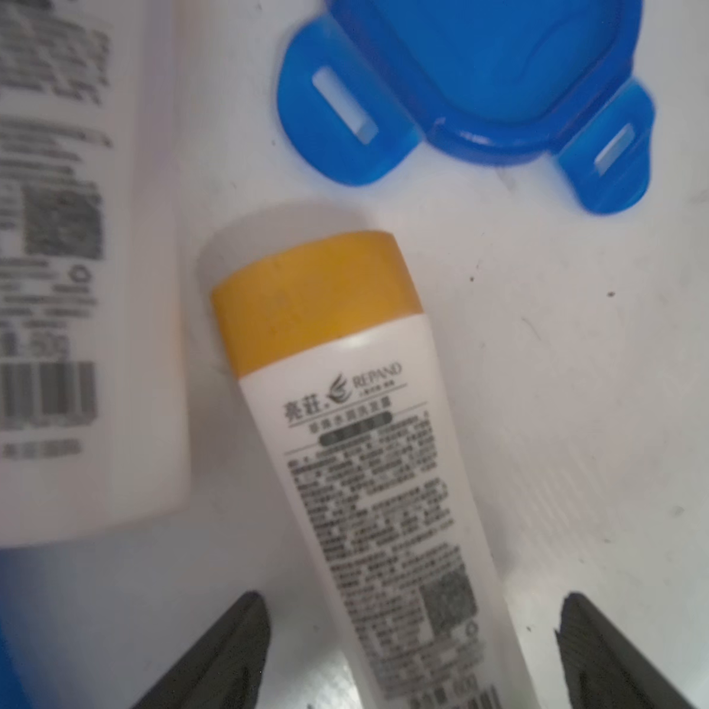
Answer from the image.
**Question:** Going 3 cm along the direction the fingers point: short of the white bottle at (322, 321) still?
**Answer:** nope

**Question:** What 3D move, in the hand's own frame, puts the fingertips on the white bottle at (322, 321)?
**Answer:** left: 0.014 m; up: 0.063 m; forward: 0.010 m

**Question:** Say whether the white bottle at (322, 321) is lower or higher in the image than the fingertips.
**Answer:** higher

